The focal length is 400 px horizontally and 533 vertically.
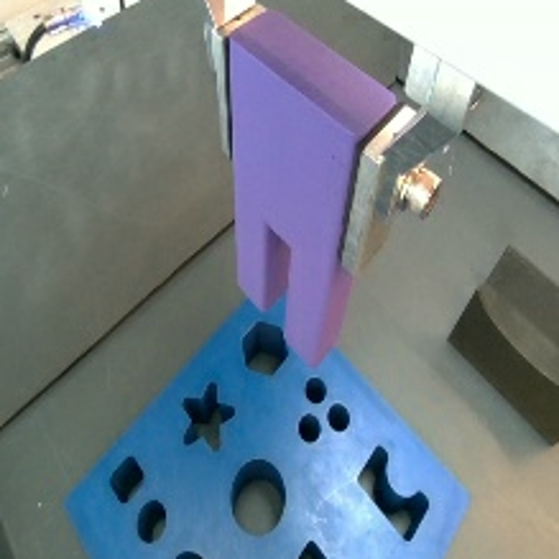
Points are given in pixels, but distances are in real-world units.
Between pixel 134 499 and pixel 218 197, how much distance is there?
26.5 centimetres

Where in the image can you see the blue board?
(343,506)

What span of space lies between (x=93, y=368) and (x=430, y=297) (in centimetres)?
37.3

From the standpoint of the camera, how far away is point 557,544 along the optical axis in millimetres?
353

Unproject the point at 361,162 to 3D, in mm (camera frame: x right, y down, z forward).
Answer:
(23, -25, 112)

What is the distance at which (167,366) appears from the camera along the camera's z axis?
41.5cm

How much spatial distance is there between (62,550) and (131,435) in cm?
9.9

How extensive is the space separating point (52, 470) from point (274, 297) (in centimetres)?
29.7

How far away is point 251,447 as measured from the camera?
1.091 ft

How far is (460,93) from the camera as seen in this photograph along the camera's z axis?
88 millimetres

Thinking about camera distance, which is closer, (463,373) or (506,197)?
(463,373)

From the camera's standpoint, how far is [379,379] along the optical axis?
16.33 inches

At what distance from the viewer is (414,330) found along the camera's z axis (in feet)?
1.447

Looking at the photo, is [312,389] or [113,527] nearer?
[113,527]

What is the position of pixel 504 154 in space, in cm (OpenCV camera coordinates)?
(31.0, -13.0, 54.9)

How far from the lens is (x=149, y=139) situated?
42.9cm

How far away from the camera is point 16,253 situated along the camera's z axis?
1.221ft

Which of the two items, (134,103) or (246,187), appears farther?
(134,103)
